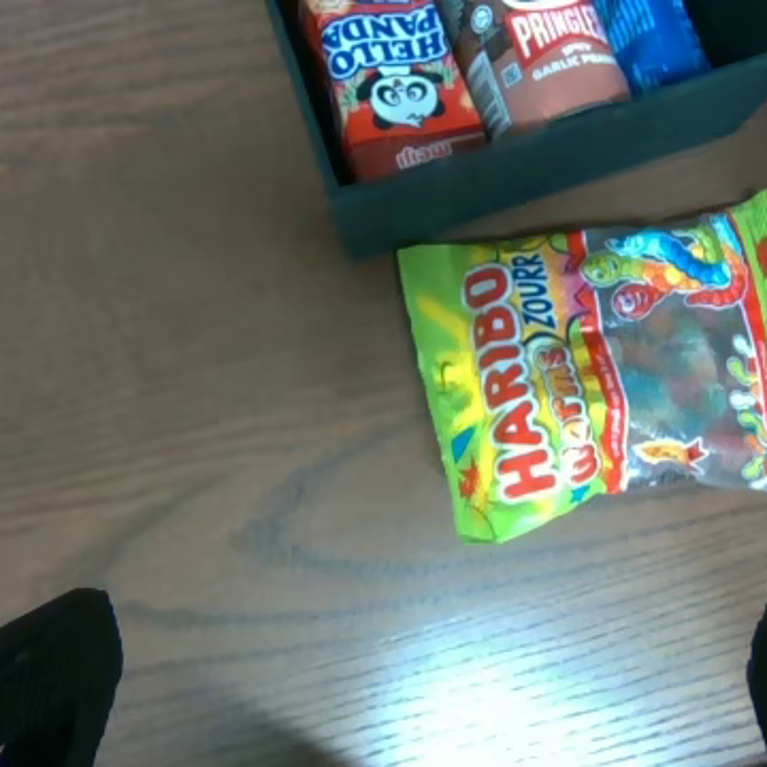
I'm trying to aim at the red snack packet at pixel (408, 118) — tell me the sideways and up/down shift. A rough figure will do. 0 inches left / 2 inches up
What's the approach distance from the fingertips to the red snack packet at pixel (408, 118)? A rough figure will do. around 10 inches
Can you confirm the jaws are lined up with the Haribo bag at pixel (621, 371) to within 2 inches? (yes/no) no
What's the approach distance from the fingertips to the Haribo bag at pixel (621, 371)? A rough figure will do. around 8 inches
